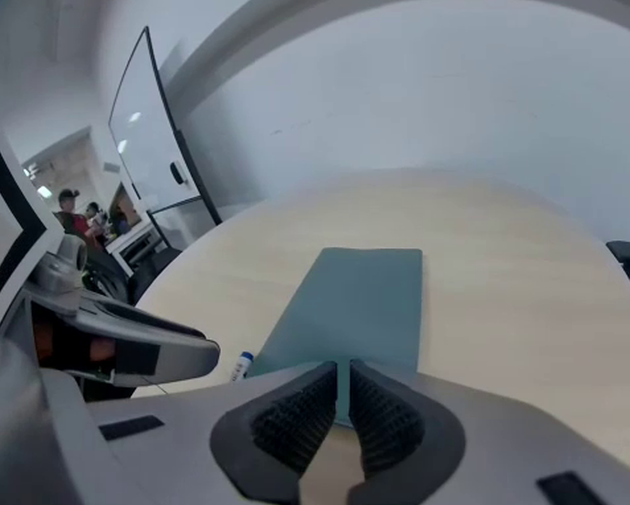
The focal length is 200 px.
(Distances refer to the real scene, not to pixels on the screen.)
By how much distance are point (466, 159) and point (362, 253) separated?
606 mm

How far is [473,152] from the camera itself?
0.518 metres

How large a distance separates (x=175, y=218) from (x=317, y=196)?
2544 mm

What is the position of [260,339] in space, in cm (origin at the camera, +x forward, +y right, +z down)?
(23.0, -6.8, 10.5)

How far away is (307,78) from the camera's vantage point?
2.244 feet

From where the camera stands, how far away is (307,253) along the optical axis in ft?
1.198

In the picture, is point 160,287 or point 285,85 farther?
point 285,85

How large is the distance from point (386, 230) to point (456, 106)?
0.562m

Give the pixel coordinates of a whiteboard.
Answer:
[159,140]

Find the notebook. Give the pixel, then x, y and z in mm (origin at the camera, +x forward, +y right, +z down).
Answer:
[358, 307], at (216, 49, 62)

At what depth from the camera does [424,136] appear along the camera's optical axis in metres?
0.589

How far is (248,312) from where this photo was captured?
27.9 centimetres

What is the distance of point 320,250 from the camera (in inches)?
14.10

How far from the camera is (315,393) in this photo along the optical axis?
0.078 meters

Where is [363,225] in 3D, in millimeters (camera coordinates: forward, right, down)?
(392, 98, -55)

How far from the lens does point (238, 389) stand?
0.220 feet

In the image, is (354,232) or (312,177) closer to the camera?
(354,232)

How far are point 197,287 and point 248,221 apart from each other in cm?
30.7

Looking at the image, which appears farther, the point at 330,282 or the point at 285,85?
the point at 285,85
